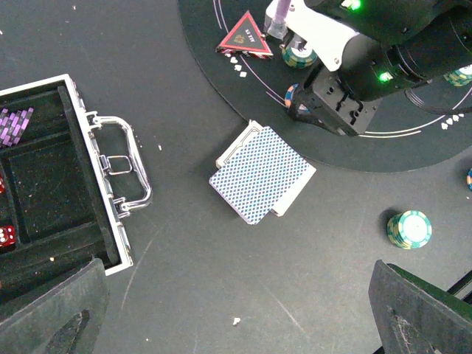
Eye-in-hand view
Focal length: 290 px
- In image space from the wrist cam, does the gripper go up or down toward the red triangle marker?
= up
- How much does the wrist need to advance for the fingertips to be even with the red triangle marker (m)?
= 0.316
- Tell me the sideways distance I'd have to cover to line up with the red triangle marker. Give it in m. Use signs: + is right.
= 0.005
